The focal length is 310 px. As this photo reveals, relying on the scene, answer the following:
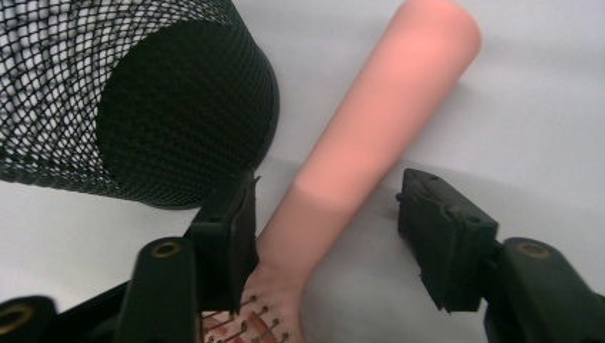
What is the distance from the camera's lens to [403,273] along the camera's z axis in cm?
10.4

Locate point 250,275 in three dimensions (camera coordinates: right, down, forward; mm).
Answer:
(-14, 28, 84)

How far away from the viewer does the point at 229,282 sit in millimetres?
68

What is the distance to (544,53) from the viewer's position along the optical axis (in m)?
0.109

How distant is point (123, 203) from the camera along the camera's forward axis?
12.9 cm

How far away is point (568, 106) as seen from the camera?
0.104 meters

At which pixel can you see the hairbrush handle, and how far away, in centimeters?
[370,135], 9.0 centimeters

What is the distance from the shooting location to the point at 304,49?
0.126 meters

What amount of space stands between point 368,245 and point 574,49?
0.099 metres

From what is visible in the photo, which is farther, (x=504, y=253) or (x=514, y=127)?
(x=514, y=127)

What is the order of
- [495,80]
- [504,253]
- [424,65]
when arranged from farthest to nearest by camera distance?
[495,80], [424,65], [504,253]

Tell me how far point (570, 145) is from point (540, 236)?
3.2 centimetres

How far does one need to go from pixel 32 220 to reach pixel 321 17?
0.505ft

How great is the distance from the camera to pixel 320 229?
0.093 m

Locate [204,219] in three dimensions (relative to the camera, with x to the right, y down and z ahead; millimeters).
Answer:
(-21, 10, 67)

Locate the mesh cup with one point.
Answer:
[129,100]

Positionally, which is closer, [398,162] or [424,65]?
[424,65]

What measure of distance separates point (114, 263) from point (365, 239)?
10.0cm

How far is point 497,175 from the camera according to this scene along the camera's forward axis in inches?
4.10
